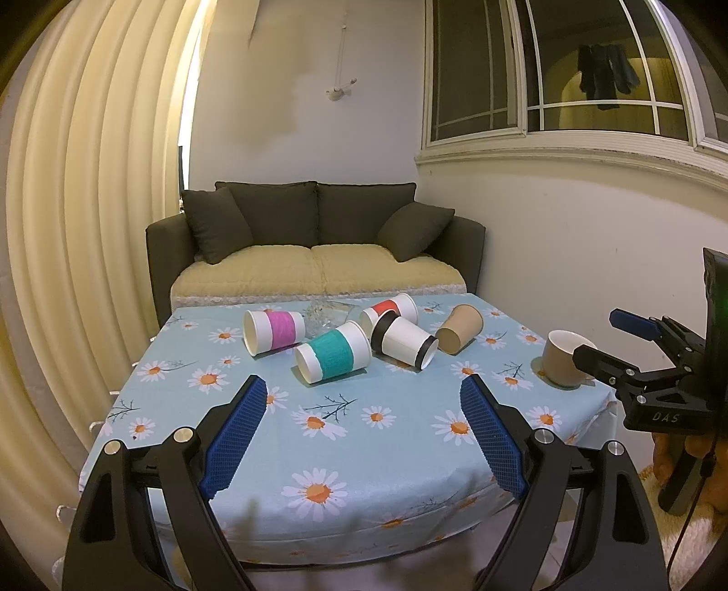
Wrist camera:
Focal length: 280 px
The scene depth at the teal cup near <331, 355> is 359 mm.
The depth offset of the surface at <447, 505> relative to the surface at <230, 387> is -99 mm.
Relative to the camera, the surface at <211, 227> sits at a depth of 951 mm.
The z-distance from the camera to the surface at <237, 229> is 1109 mm.
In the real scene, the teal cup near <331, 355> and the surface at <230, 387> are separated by 150 mm, point to point.
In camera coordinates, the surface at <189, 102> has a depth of 1093 mm.
